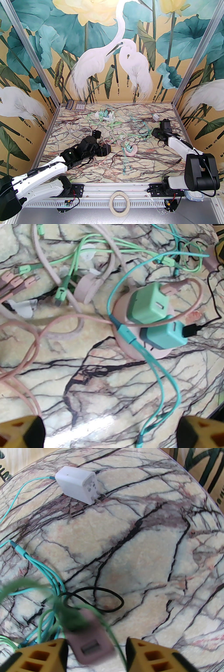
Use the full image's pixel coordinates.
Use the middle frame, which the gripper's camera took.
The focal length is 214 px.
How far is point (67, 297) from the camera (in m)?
0.244
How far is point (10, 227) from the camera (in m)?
0.222
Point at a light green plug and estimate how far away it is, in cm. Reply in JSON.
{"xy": [148, 306], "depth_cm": 22.4}
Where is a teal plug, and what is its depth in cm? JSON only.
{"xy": [164, 336], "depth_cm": 23.4}
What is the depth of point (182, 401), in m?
0.332
